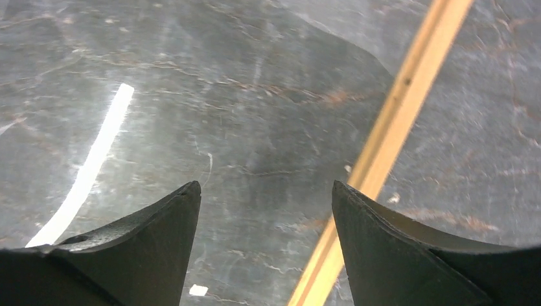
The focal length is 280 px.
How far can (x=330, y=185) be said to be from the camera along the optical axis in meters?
0.221

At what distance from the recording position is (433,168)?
0.229 meters

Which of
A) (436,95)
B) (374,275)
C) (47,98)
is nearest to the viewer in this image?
(374,275)

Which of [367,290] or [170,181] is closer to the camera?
[367,290]

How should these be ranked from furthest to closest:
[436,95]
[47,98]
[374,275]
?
1. [436,95]
2. [47,98]
3. [374,275]

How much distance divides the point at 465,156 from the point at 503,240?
86 millimetres

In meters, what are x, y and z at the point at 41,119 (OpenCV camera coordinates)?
(-0.160, -0.023, 0.192)

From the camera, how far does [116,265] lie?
0.222 ft

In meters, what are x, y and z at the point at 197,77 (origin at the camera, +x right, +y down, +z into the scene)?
(-0.052, -0.054, 0.200)

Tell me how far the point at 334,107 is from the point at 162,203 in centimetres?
15.0

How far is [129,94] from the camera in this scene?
196mm

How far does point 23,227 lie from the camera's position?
7.81 inches

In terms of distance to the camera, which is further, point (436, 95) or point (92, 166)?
point (436, 95)

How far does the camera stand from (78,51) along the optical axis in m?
0.190

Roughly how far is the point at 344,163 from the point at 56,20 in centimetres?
22.7

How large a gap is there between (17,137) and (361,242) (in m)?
0.232

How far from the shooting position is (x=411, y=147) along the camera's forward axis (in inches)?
8.86

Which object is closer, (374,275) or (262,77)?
(374,275)

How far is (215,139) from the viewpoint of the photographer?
0.207 m

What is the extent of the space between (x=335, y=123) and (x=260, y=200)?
8.2cm

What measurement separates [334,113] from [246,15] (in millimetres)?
96

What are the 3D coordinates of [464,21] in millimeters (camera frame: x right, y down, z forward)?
(151, -103, 218)

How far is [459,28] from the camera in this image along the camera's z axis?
21.8cm
